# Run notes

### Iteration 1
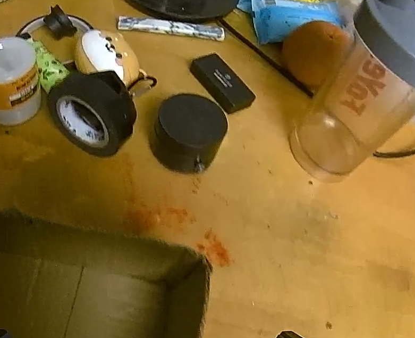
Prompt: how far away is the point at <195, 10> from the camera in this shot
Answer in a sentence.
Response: The camera sees the point at <195, 10> at a depth of 445mm.

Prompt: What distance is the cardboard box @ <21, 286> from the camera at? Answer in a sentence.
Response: The cardboard box @ <21, 286> sits 254mm from the camera.

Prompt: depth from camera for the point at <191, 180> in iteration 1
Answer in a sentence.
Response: The estimated depth of the point at <191, 180> in iteration 1 from the camera is 341mm.


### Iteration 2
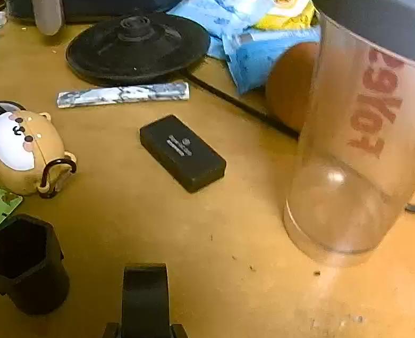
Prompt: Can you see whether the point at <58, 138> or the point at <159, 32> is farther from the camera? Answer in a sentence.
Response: Between the point at <58, 138> and the point at <159, 32>, the more distant from the lens is the point at <159, 32>.

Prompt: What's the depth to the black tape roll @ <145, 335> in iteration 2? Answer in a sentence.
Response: Looking through the camera, the black tape roll @ <145, 335> in iteration 2 is about 115mm away.

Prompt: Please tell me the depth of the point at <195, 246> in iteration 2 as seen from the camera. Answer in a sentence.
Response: In camera coordinates, the point at <195, 246> in iteration 2 has a depth of 249mm.


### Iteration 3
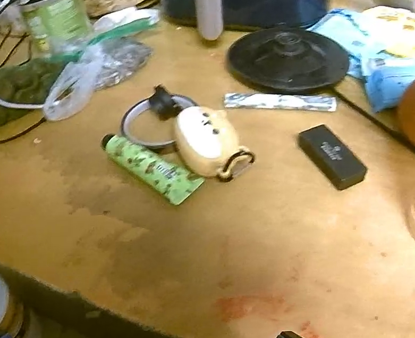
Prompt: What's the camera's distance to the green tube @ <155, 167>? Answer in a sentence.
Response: The scene depth at the green tube @ <155, 167> is 353mm.

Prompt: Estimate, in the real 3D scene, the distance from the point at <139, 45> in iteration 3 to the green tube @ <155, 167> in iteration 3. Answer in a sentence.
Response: Taking depth into account, the point at <139, 45> in iteration 3 and the green tube @ <155, 167> in iteration 3 are 266mm apart.

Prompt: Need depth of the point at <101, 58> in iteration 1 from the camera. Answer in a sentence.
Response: The distance between the camera and the point at <101, 58> in iteration 1 comes out to 334mm.


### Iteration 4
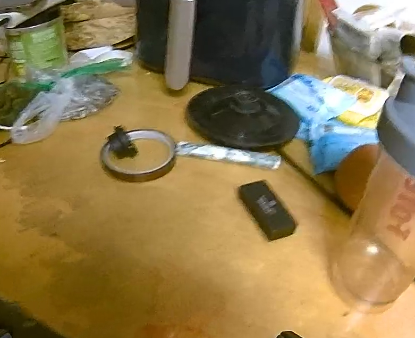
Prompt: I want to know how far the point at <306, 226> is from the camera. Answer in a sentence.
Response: In camera coordinates, the point at <306, 226> has a depth of 398mm.

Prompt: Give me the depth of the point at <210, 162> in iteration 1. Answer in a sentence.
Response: The camera sees the point at <210, 162> in iteration 1 at a depth of 345mm.

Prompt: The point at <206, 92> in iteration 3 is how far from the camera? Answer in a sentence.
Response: The point at <206, 92> in iteration 3 sits 459mm from the camera.


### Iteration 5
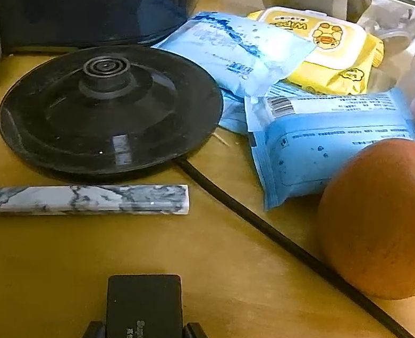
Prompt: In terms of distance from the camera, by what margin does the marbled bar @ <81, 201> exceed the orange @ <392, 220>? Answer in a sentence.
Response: Along the optical axis, the marbled bar @ <81, 201> lies beyond the orange @ <392, 220> by 38mm.

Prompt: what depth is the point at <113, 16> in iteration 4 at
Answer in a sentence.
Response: From where the picture was taken, the point at <113, 16> in iteration 4 is about 788mm away.

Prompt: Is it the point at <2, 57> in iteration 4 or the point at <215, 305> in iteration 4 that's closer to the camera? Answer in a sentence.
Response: Between the point at <215, 305> in iteration 4 and the point at <2, 57> in iteration 4, the nearer to the camera turns out to be the point at <215, 305> in iteration 4.

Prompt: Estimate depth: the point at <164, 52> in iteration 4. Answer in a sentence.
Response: From where the picture was taken, the point at <164, 52> in iteration 4 is about 601mm away.

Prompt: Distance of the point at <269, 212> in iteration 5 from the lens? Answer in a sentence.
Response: The z-distance from the camera to the point at <269, 212> in iteration 5 is 221mm.

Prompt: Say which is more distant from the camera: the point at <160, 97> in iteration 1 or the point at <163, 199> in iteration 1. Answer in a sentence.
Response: Ranking the point at <160, 97> in iteration 1 and the point at <163, 199> in iteration 1 by depth, the farther comes out as the point at <160, 97> in iteration 1.

